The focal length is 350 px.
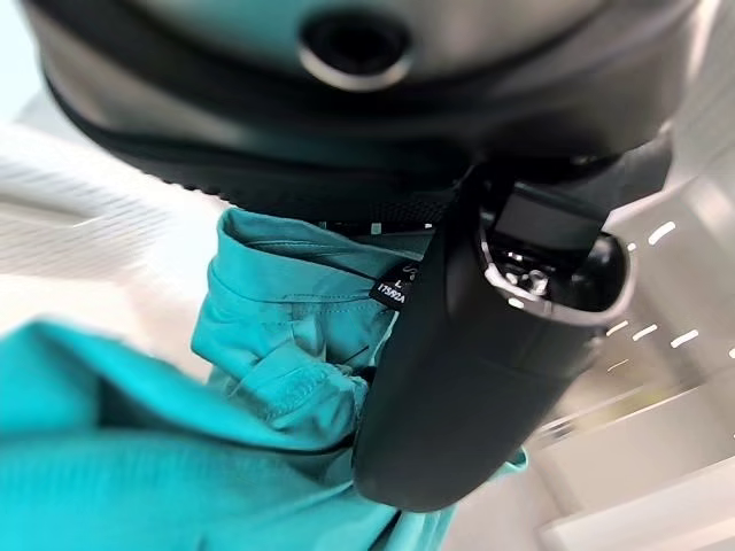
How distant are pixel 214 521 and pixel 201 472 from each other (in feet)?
0.036

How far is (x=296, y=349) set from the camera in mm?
95

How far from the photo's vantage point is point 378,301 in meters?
0.093

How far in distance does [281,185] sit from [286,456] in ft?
0.219

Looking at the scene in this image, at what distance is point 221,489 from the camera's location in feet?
0.267

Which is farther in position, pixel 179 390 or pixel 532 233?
pixel 179 390

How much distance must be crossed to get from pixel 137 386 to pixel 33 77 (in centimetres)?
26.0

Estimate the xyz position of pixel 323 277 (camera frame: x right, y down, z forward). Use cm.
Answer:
(-1.7, -0.3, 9.6)

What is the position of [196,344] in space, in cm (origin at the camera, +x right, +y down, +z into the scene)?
(-5.5, 1.6, 10.2)

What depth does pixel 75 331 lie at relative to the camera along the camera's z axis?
0.088 m

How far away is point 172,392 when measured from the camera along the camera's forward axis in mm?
87

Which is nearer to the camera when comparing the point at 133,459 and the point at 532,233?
the point at 532,233

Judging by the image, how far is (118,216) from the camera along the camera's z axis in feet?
0.878

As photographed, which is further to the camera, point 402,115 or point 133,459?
point 133,459

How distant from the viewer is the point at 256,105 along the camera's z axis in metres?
0.053

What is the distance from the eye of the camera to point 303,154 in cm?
6.0

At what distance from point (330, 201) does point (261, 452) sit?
6.4 cm
